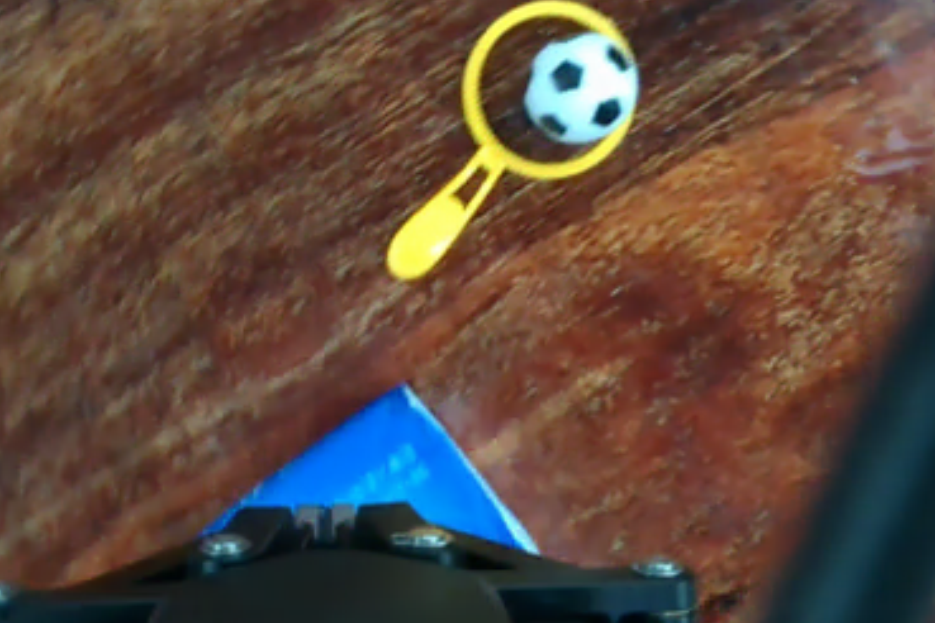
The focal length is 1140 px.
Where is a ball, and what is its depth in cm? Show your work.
Position in the image: (586, 74)
Edge pixels: (528, 88), (637, 88)
Apparent size = 637 - 528 = 109 px
True size: about 3.4 cm
Depth = focal length * true size / apparent size = 1140 * 3.4 / 109 = 35.6 cm
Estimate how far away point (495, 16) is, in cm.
39.5
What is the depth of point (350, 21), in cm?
39.1
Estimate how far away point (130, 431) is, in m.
0.388
